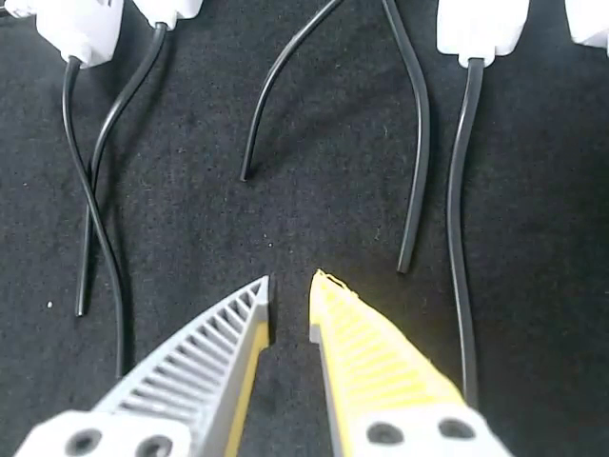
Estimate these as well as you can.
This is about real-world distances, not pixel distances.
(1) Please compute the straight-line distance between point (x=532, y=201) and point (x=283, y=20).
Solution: 12.6 centimetres
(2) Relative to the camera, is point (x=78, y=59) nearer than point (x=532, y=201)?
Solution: no
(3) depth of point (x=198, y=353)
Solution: 9.4 centimetres
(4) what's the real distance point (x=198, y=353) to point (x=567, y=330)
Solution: 11.6 centimetres
